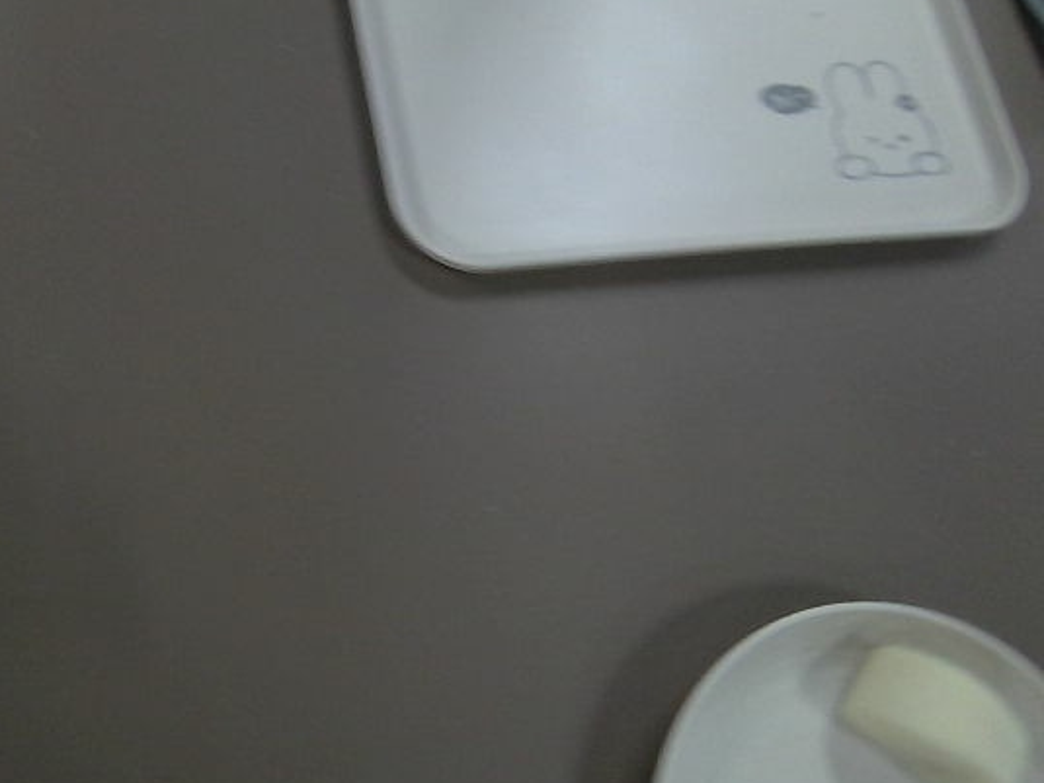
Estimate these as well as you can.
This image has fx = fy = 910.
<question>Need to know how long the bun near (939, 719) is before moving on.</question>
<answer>7.1 cm</answer>
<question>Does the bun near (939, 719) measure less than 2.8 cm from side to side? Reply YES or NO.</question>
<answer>NO</answer>
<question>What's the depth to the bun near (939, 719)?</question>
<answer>34.1 cm</answer>
